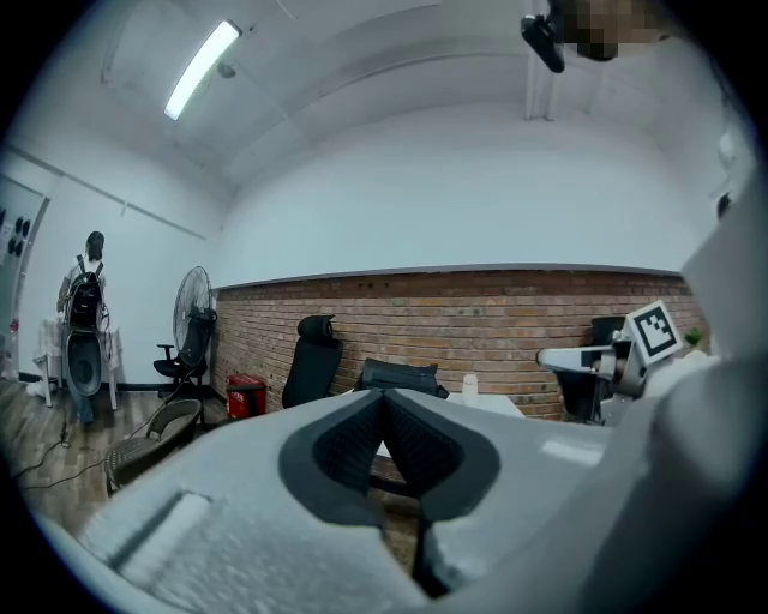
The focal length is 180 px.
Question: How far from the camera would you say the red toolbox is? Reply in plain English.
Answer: 92.4 centimetres from the camera.

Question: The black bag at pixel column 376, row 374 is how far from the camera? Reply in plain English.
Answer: Depth: 68.3 centimetres.

